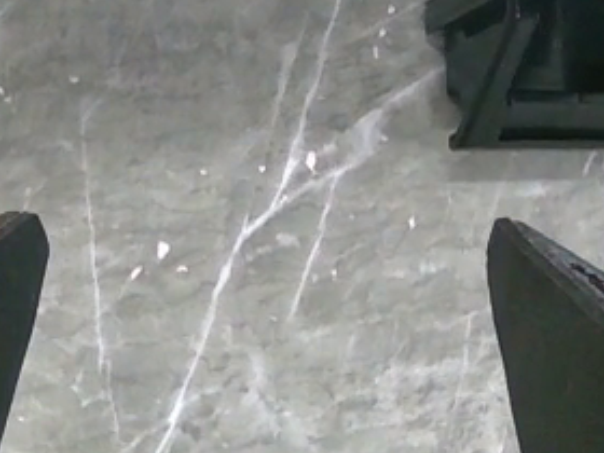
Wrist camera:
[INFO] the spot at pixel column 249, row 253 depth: 0.33 m
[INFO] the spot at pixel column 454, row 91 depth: 0.34 m
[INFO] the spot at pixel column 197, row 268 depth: 0.32 m
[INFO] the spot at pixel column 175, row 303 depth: 0.32 m
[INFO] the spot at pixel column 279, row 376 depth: 0.33 m
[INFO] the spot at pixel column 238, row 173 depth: 0.33 m
